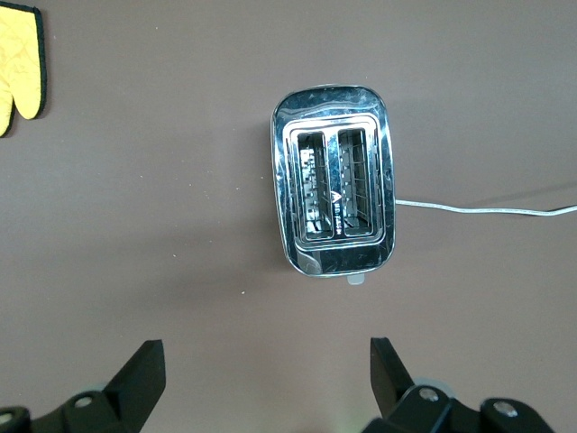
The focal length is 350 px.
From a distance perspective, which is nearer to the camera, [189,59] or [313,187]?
[313,187]

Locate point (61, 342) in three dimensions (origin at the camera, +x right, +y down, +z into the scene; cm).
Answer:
(-44.9, 24.4, 67.8)

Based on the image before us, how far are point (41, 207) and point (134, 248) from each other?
0.188 metres

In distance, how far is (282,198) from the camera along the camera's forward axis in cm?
45.4

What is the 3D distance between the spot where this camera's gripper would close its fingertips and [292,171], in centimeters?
31.0

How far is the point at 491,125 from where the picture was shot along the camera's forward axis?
24.03 inches

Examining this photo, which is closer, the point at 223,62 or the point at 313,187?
the point at 313,187

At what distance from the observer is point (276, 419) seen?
699 millimetres

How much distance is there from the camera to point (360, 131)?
451 mm

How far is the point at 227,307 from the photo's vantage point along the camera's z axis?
664mm

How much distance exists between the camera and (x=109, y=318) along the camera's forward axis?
26.38 inches

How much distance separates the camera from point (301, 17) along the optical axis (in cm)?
59.0

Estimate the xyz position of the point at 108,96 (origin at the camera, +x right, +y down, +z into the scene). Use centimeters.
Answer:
(-32.2, -21.4, 61.2)

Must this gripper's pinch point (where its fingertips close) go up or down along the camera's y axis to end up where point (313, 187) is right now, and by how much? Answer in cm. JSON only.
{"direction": "up", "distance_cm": 10.8}

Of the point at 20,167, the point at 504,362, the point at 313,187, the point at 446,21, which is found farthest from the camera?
the point at 504,362

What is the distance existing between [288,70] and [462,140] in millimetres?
330

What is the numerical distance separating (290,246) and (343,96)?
0.202m

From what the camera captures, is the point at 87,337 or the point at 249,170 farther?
the point at 87,337

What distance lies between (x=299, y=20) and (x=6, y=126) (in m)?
0.550

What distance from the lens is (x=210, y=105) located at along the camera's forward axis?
0.611m

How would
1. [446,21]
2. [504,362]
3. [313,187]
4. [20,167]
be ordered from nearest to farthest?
[313,187]
[446,21]
[20,167]
[504,362]

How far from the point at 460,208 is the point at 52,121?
2.465 feet

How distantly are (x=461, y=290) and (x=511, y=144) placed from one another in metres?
0.280

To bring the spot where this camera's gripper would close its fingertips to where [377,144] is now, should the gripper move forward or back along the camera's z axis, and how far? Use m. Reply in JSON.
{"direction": "forward", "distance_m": 0.283}

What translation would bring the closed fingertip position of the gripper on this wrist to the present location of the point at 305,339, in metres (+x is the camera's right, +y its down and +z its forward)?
(0.039, 0.175, 0.509)

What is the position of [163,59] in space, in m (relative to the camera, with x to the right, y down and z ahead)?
(-0.221, -0.275, 0.602)

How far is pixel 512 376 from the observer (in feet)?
2.227
